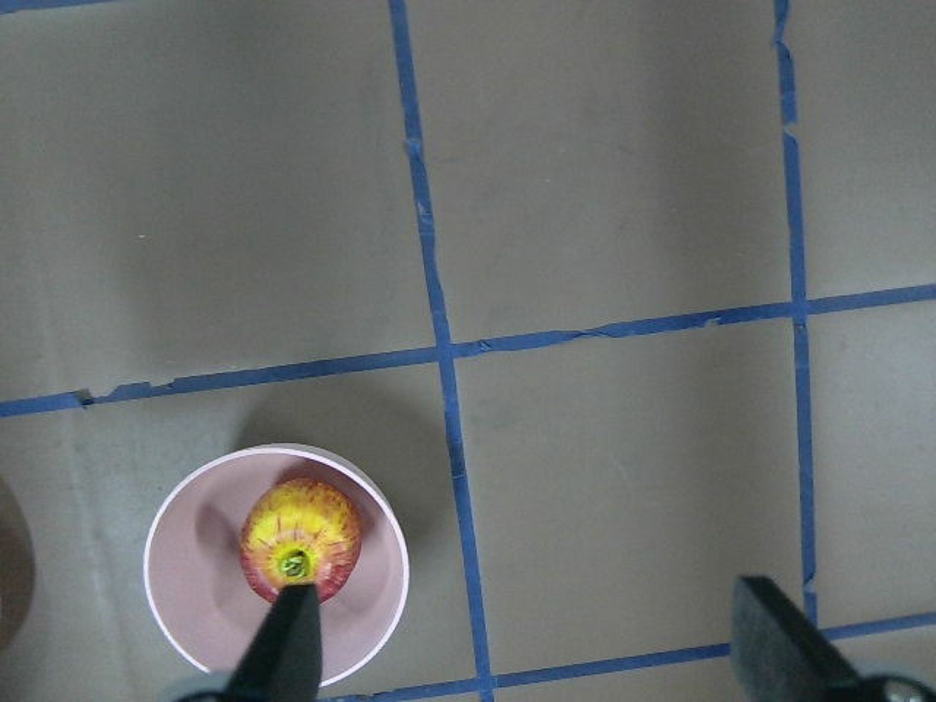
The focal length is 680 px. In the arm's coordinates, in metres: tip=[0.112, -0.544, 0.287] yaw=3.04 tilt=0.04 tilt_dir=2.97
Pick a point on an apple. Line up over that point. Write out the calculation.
Apple: at (300, 534)
Spot straight below the gripper: (472, 398)
Offset right in the picture ≈ -0.101 m
Offset up in the picture ≈ -0.066 m
Picture right, in the arm's axes = (cos(yaw), sin(yaw)) = (cos(3.04), sin(3.04)) = (-0.995, 0.101)
Picture up, in the arm's axes = (-sin(yaw), cos(yaw)) = (-0.101, -0.995)
Move = offset right * picture right + offset up * picture up = -0.101 * (-0.995, 0.101) + (-0.066) * (-0.101, -0.995) = (0.107, 0.055) m
Target = tip + move = (0.112, -0.544) + (0.107, 0.055) = (0.219, -0.489) m
Length of the move = sqrt(0.107^2 + 0.055^2) = 0.120 m
Lined up before the move (within 0.02 m)? 0.120 >= 0.02, so no
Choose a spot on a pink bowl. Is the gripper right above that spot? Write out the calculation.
Pink bowl: at (206, 607)
Spot straight below the gripper: (472, 398)
Offset right in the picture ≈ -0.167 m
Offset up in the picture ≈ -0.123 m
Picture right, in the arm's axes = (cos(yaw), sin(yaw)) = (cos(3.04), sin(3.04)) = (-0.995, 0.101)
Picture up, in the arm's axes = (-sin(yaw), cos(yaw)) = (-0.101, -0.995)
Move = offset right * picture right + offset up * picture up = -0.167 * (-0.995, 0.101) + (-0.123) * (-0.101, -0.995) = (0.179, 0.106) m
Target = tip + move = (0.112, -0.544) + (0.179, 0.106) = (0.291, -0.438) m
Length of the move = sqrt(0.179^2 + 0.106^2) = 0.208 m
Lined up (within 0.02 m)? 0.208 >= 0.02, so no
